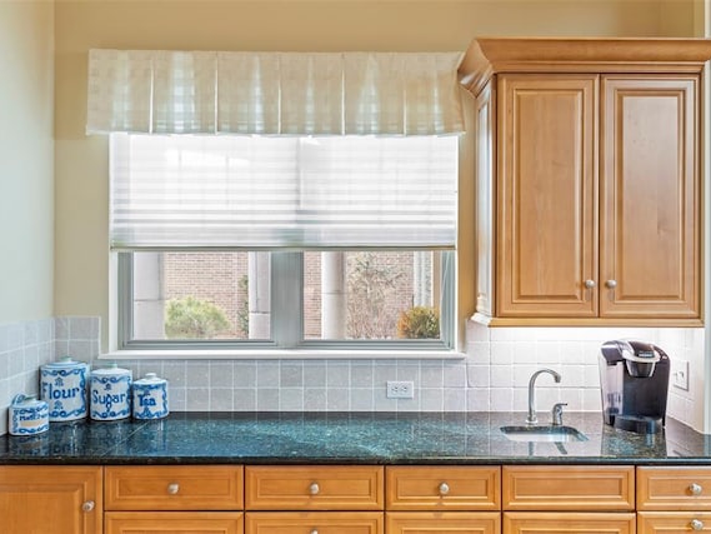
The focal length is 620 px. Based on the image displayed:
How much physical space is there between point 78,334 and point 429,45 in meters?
1.99

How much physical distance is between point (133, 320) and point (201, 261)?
1.34 feet

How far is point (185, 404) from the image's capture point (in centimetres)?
272

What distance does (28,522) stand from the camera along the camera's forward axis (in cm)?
211

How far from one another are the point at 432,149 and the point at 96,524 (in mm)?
1950

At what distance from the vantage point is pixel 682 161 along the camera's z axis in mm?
2348

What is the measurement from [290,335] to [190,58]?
4.21 ft

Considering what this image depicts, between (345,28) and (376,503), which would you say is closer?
(376,503)

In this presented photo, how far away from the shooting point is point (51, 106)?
105 inches

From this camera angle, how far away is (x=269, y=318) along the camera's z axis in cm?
285

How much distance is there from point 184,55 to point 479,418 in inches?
78.2

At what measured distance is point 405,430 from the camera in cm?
243

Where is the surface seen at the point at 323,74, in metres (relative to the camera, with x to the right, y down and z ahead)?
(-0.14, -0.83, 2.66)

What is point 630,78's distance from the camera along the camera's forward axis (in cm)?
235

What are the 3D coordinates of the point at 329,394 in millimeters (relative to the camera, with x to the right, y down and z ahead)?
(-115, 561, 2727)

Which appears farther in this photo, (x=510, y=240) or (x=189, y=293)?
(x=189, y=293)

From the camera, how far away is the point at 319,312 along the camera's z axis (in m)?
2.85

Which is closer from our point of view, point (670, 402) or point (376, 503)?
point (376, 503)

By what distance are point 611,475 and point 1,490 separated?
2.06 m

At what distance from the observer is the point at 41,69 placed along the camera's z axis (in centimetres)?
259

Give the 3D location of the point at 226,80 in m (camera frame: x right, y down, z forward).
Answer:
(-0.55, -0.79, 2.64)
